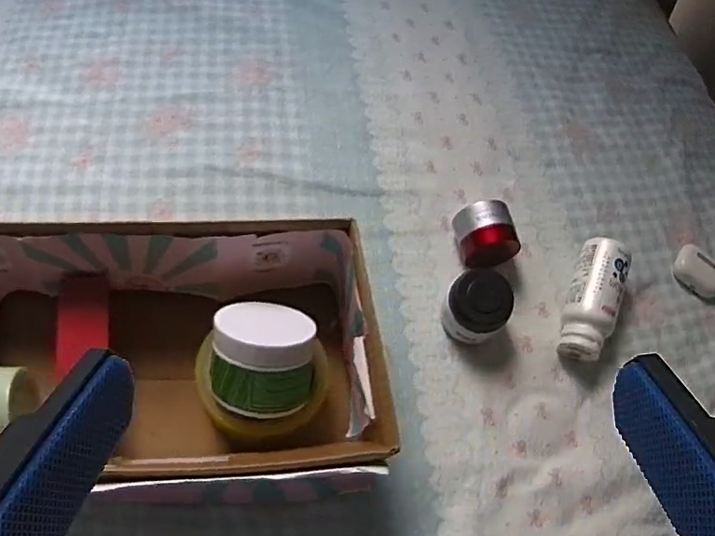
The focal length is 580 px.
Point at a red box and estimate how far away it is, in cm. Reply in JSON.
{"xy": [80, 332], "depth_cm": 37.2}
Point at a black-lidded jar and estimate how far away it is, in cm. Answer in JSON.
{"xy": [476, 309], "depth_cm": 43.8}
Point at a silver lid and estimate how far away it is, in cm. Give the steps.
Position in the image: (482, 214)
Edge pixels: (452, 225), (508, 211)
Size in the image = sqrt((508 - 452)**2 + (225 - 211)**2) = 58 px
True size ~ 5.0 cm
Depth = focal length * true size / size in the image = 580 * 5.0 / 58 = 50.0 cm
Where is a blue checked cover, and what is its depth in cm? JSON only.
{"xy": [283, 108], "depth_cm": 56.7}
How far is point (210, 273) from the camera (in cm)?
41.7
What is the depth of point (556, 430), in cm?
43.2
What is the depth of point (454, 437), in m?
0.419
